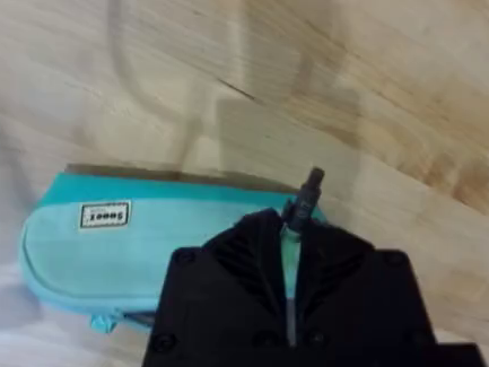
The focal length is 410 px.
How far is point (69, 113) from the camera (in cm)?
29.7
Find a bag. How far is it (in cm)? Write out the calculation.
Position in the image: (129, 250)
Edges: (148, 327), (160, 180)
Span in pixels = sqrt((160 - 148)^2 + (327 - 180)^2) = 147 px
Actual span: about 10.4 cm
Depth = focal length * actual span / span in pixels = 410 * 10.4 / 147 = 29.0 cm
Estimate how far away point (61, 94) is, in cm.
28.9
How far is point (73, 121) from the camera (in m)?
0.299
